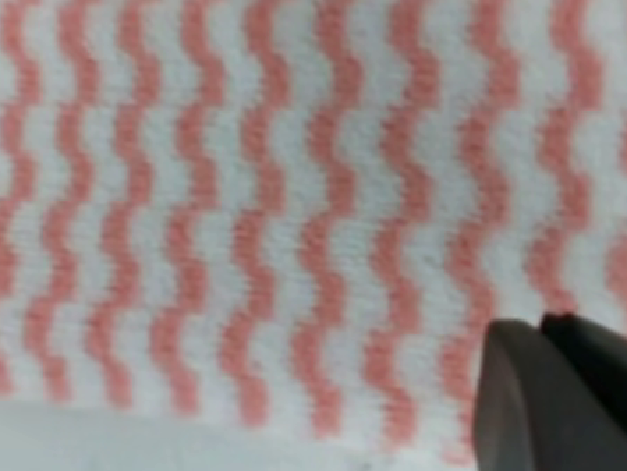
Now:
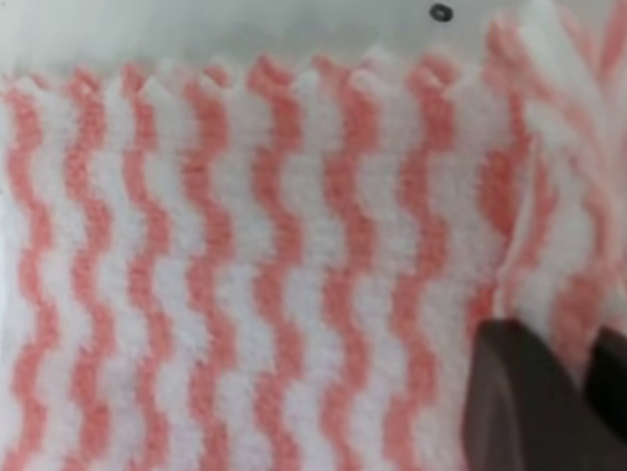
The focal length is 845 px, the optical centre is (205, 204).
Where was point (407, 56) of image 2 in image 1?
out of view
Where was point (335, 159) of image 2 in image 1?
[70, 11]
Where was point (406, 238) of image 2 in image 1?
[126, 76]
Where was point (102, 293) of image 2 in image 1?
out of view
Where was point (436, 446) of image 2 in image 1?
[148, 255]
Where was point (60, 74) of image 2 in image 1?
out of view
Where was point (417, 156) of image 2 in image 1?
[136, 6]
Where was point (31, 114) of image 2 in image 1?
out of view
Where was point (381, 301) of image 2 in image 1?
[105, 131]
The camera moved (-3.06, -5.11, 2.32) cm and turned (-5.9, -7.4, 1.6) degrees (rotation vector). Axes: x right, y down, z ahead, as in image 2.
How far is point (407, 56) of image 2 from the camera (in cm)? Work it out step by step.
In image 1: out of view, so can't triangulate
Depth by eye ≈ 15.3 cm
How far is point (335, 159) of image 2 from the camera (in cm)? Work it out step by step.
In image 1: (70, 11)
Lens distortion: small
With the camera's turn undone = (70, 11) rotated by (5.9, 7.4, -1.6) degrees = (171, -78)
Parallax in y = -78 − 159 = -237 px
Pixels from centre = -78 − 204 = -282 px
Depth = (focal length × move down − pixels from centre × move ahead) / parallax = (845 × (-5.11) − (-282) × 2.32) / (-237) = (-4317.95 − (-654.24)) / (-237) = -3663.71 / (-237) = 15.5 cm
